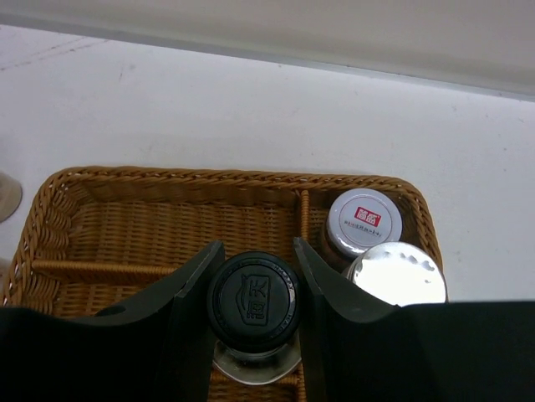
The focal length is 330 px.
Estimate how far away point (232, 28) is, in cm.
48.3
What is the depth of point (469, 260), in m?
0.36
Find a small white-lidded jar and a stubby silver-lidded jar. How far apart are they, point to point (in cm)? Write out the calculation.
Small white-lidded jar: pixel (10, 188), depth ≈ 37.8 cm
Stubby silver-lidded jar: pixel (363, 221), depth ≈ 27.4 cm
Difference across the image ≈ 38.1 cm
Depth difference = 37.8 - 27.4 = 10.4 cm
Total distance = √(difference across the image² + depth difference²) = √(38.1² + 10.4²) = 39.5 cm
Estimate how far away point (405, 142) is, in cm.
42.5
